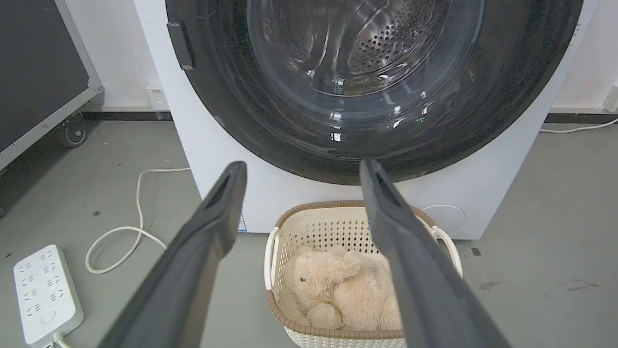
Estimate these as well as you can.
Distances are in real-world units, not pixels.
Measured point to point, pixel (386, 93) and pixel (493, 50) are sixteen centimetres apart.
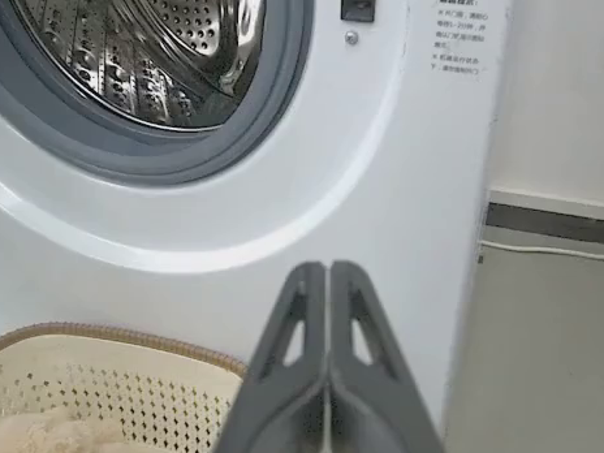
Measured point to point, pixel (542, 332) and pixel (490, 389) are fourteen centimetres apart.
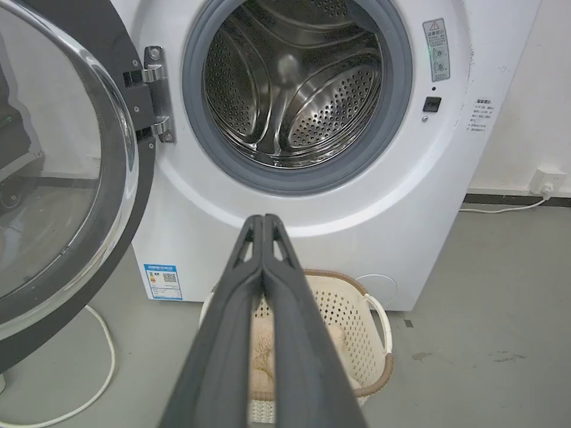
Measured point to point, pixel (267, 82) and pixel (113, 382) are seventy-six centimetres apart.
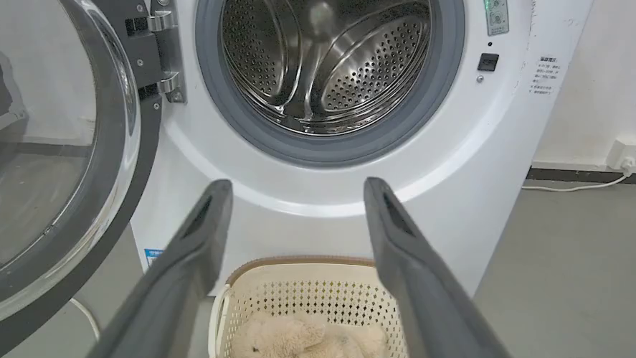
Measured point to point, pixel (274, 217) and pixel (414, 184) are twenty-two centimetres apart.
